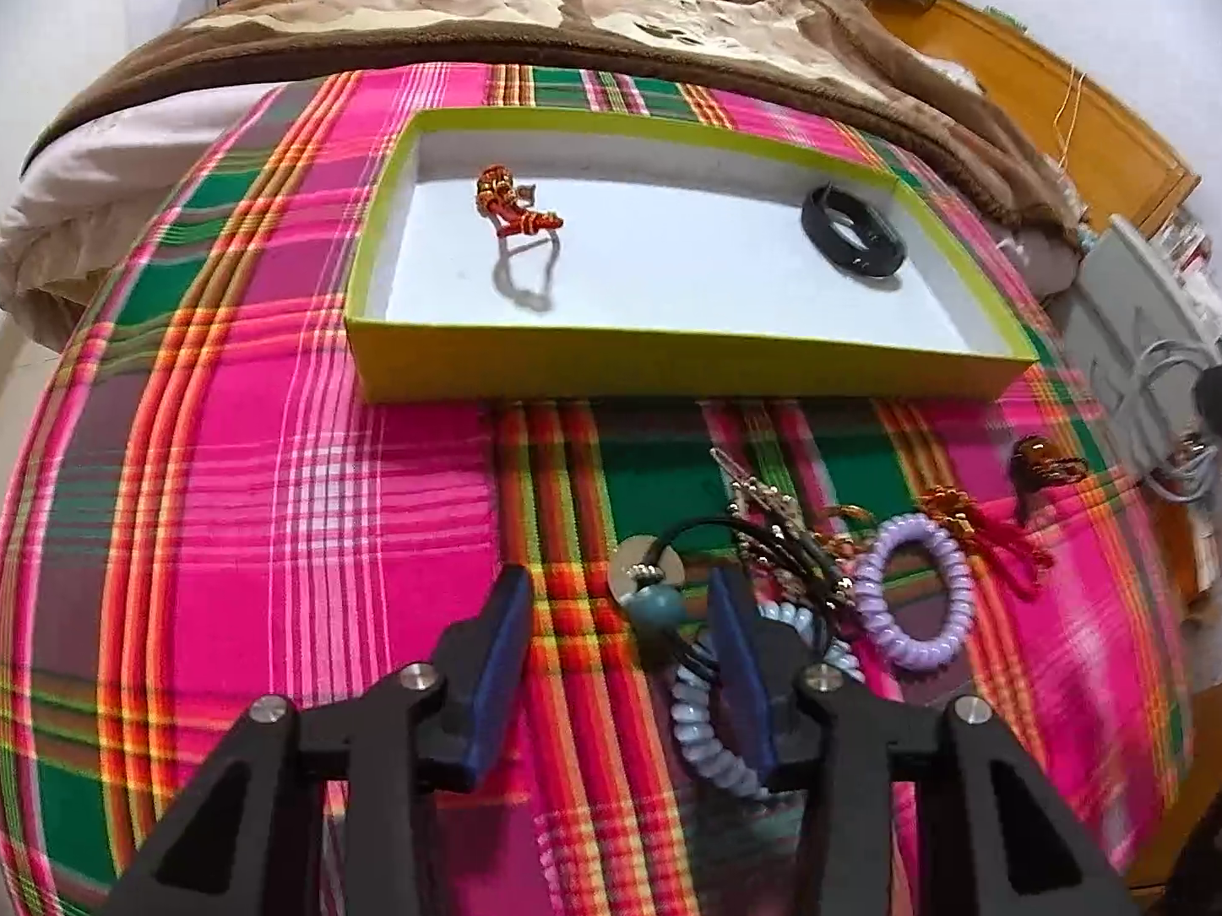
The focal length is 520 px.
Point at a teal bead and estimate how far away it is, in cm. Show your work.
Location: (656, 608)
Edges: (625, 607), (683, 607)
Size in the image = 683 − 625 = 58 px
Physical size ≈ 1.4 cm
Distance = focal length × physical size / size in the image = 520 × 1.4 / 58 = 12.6 cm
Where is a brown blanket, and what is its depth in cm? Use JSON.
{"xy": [796, 44], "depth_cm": 94.1}
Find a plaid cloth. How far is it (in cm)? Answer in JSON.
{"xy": [219, 532], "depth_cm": 11.2}
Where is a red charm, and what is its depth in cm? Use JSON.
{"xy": [501, 200], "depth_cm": 19.8}
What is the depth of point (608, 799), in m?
0.101
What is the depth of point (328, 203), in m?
0.191
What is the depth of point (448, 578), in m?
0.122
